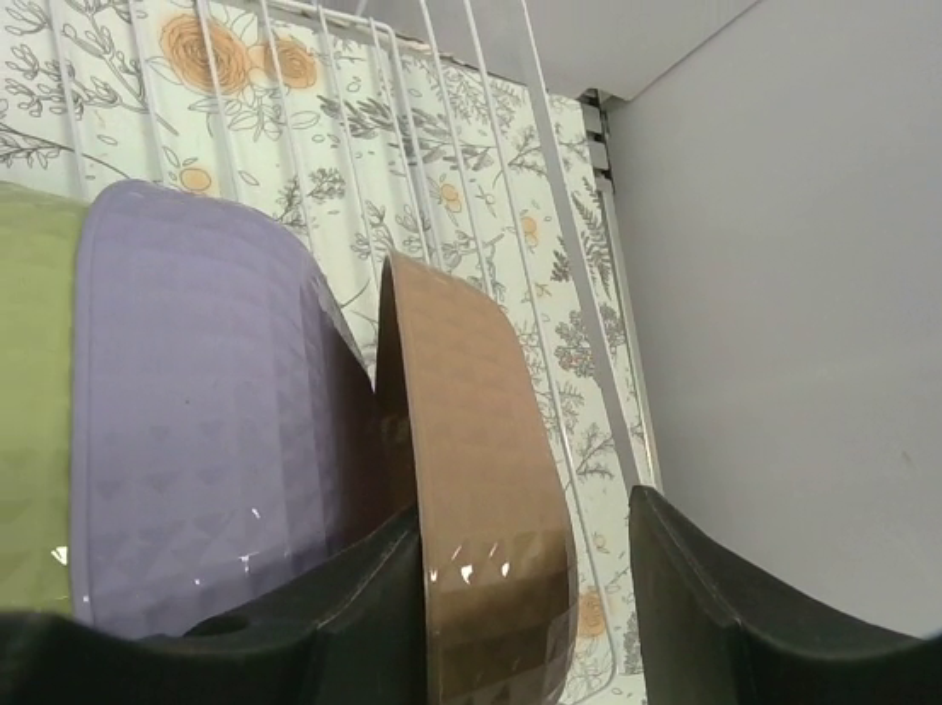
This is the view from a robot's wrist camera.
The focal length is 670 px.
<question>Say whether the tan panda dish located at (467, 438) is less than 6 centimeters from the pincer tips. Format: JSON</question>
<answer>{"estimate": true}</answer>
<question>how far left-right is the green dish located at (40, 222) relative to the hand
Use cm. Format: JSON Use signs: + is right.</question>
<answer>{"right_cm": -9.4}</answer>
